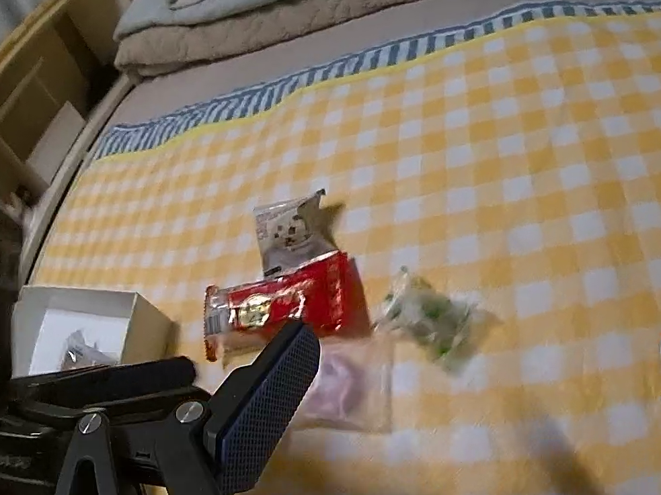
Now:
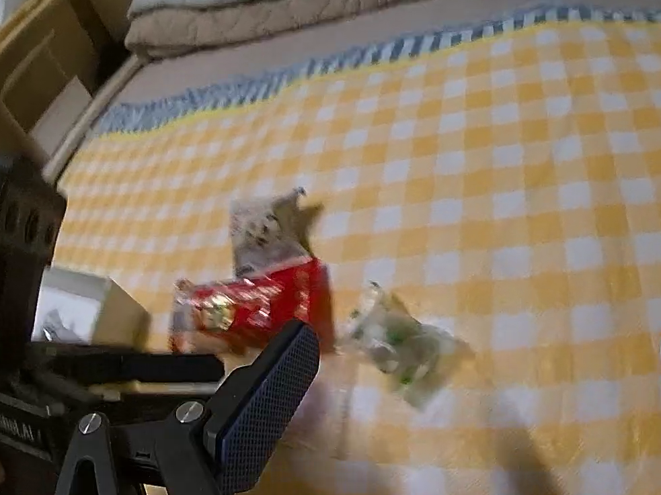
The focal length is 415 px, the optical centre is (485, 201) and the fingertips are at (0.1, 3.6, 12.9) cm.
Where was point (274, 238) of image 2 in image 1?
[301, 236]
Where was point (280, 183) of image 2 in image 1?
[297, 187]
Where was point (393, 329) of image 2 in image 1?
[426, 306]
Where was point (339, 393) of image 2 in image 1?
[380, 369]
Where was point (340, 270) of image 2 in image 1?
[367, 261]
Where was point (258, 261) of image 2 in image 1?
[286, 260]
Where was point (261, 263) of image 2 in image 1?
[290, 262]
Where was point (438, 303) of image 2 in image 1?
[462, 280]
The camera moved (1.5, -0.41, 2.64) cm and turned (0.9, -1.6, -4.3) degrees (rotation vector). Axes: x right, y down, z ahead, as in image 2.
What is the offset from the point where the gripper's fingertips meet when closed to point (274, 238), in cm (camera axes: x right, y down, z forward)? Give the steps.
Same point in image 1: (301, 236)
Lens distortion: too large to triangulate
Depth: about 24.0 cm
Right of the camera: about -13.5 cm
Down from the camera: about 2.3 cm
From the fingertips = (right, down, depth) - fingertips = (-13.5, 2.3, 24.0) - (0.1, 3.6, 12.9) = (-13.6, -1.3, 11.1) cm
Between the fingers? no
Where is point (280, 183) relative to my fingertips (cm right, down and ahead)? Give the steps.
Same point in image 1: (297, 187)
Lens distortion: too large to triangulate
Depth: about 29.6 cm
Right of the camera: about -16.1 cm
Down from the camera: about -1.4 cm
From the fingertips = (right, down, depth) - fingertips = (-16.1, -1.4, 29.6) - (0.1, 3.6, 12.9) = (-16.2, -5.0, 16.7) cm
Between the fingers? no
